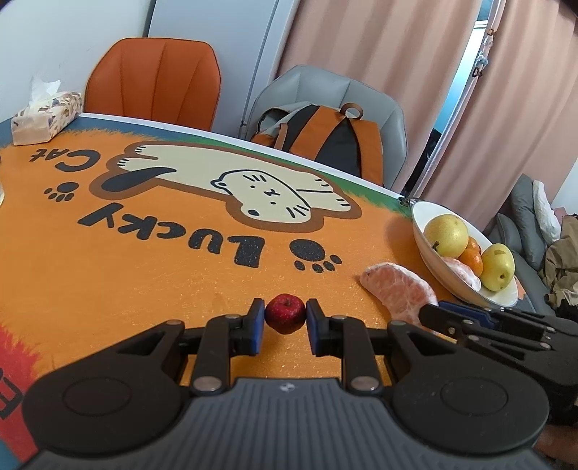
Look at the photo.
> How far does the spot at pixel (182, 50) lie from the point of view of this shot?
roughly 71.2 centimetres
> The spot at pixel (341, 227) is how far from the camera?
roughly 31.7 centimetres
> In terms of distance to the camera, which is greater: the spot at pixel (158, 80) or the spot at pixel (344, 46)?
the spot at pixel (344, 46)
